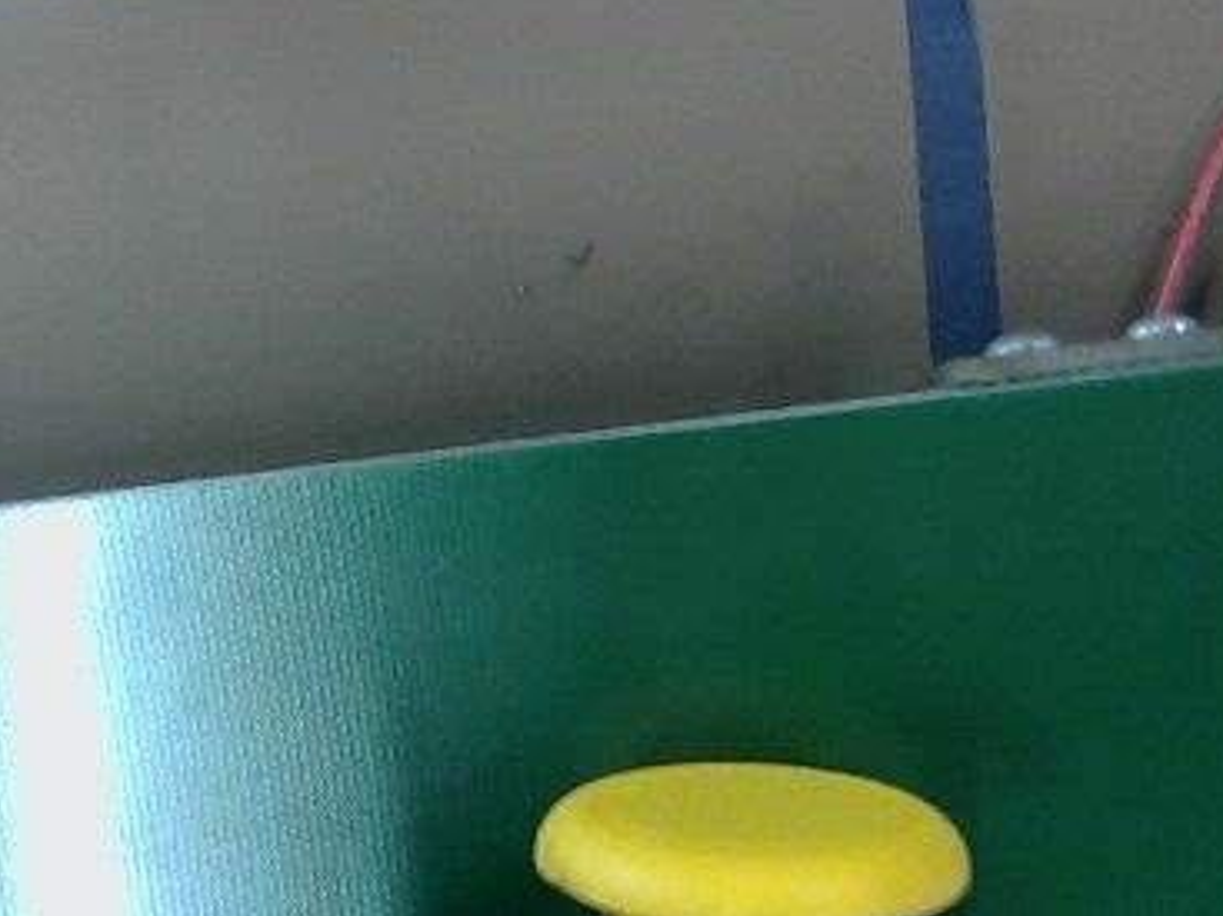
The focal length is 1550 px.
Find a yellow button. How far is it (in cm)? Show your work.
Pixel: (734, 871)
Opposite edges: (541, 871), (968, 871)
Apparent span = 968 - 541 = 427 px
Actual span ~ 4.2 cm
Depth = focal length * actual span / apparent span = 1550 * 4.2 / 427 = 15.2 cm
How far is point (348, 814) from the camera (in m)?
0.17
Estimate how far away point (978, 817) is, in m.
0.16
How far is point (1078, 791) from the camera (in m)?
0.16
